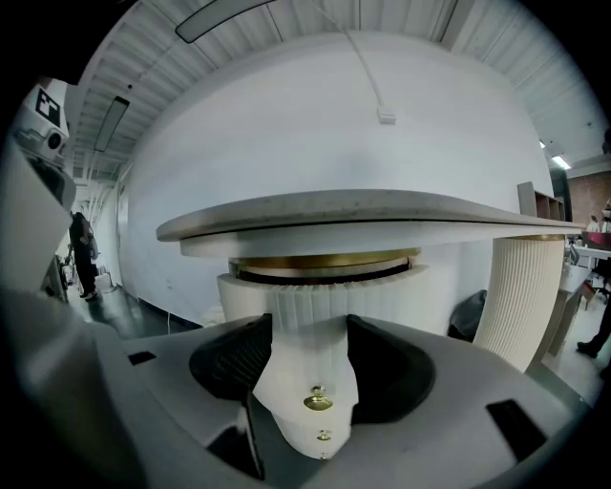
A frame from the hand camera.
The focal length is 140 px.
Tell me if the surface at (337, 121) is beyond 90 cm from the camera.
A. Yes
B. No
B
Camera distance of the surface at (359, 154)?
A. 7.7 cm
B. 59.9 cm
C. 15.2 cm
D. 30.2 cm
B
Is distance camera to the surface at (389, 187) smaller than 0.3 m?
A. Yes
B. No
B
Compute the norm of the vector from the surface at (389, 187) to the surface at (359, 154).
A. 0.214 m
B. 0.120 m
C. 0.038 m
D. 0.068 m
A
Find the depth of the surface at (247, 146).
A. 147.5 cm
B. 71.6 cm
B
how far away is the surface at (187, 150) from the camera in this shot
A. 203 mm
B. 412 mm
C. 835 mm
C
